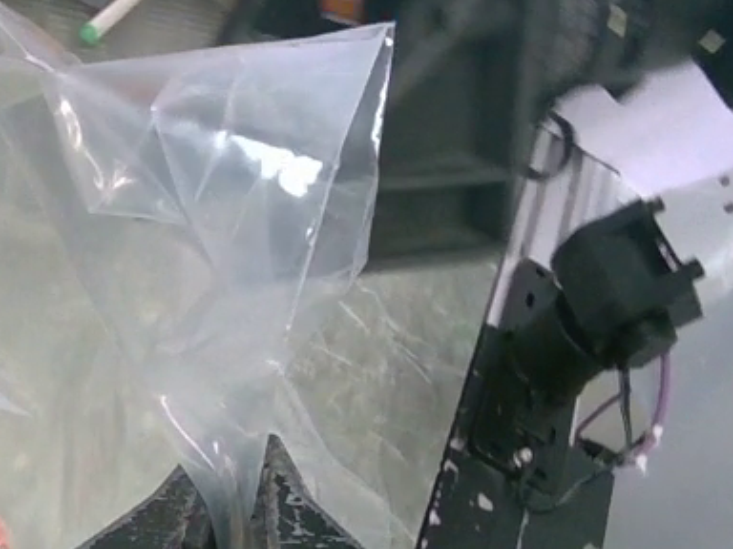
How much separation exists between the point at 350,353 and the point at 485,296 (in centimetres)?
14.5

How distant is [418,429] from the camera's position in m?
0.543

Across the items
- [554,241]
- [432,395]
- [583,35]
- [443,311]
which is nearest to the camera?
[583,35]

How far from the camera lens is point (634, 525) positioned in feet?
1.890

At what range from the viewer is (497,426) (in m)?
0.565

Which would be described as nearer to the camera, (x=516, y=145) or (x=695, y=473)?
(x=516, y=145)

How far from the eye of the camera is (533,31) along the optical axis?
0.209 m

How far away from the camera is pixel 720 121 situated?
78.5cm

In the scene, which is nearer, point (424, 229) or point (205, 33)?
point (424, 229)

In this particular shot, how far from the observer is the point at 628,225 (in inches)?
20.47

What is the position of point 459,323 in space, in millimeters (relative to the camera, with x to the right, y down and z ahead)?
(66, 37, 617)

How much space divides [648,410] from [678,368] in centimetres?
7.2

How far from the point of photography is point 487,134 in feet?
0.732

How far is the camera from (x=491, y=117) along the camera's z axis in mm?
221

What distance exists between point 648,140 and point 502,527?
447 millimetres

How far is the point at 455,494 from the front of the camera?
0.523 metres

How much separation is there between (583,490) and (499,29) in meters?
0.431

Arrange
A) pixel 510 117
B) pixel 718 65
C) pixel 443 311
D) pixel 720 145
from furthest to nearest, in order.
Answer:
pixel 720 145, pixel 443 311, pixel 718 65, pixel 510 117

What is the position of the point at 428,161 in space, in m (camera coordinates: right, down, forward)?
(0.015, -0.029, 0.221)

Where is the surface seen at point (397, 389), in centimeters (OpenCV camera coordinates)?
(2.0, 7.8, 55.5)

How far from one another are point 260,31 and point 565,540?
40.5cm

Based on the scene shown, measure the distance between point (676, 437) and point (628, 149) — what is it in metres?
0.305

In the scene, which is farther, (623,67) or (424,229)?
(623,67)
